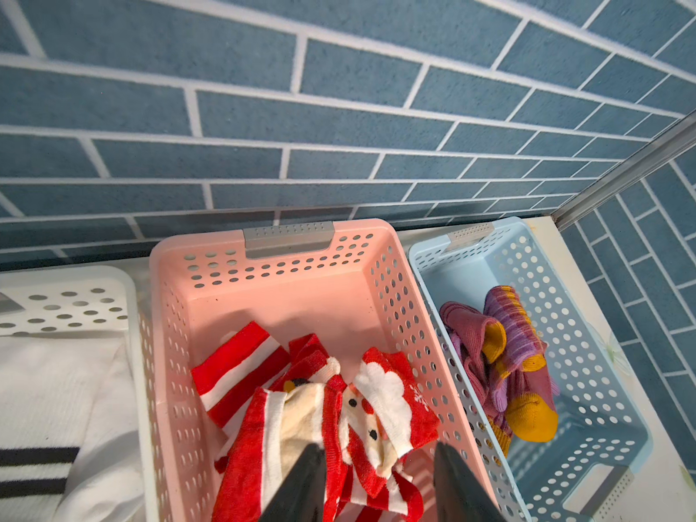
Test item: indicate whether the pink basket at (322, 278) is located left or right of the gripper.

left

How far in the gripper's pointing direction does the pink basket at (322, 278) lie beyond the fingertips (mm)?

about 243 mm

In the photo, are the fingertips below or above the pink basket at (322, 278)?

below

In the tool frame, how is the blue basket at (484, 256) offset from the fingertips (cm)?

right: 16.5 cm; down: 9.2 cm; forward: 36.7 cm

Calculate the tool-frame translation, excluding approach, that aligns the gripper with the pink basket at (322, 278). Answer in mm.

left: 68 mm; down: 65 mm

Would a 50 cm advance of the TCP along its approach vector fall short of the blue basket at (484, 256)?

no

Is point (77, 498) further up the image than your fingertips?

no

